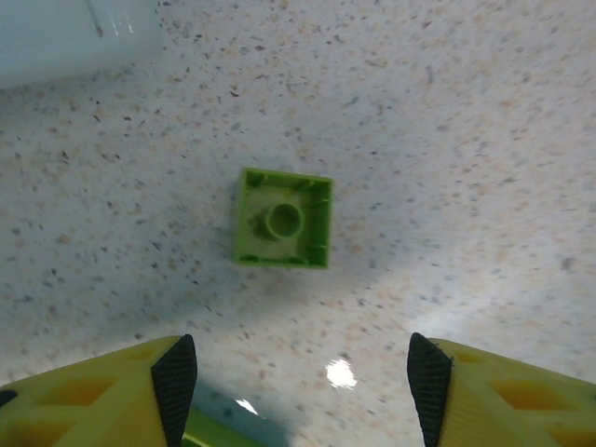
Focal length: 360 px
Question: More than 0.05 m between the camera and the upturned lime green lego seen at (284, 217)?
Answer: Yes

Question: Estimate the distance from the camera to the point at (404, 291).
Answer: 0.159 m

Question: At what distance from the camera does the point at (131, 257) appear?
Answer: 0.128 m

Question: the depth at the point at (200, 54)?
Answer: 0.138 m

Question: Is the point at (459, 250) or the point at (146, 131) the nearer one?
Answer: The point at (146, 131)

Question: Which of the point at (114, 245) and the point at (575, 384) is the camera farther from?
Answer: The point at (114, 245)

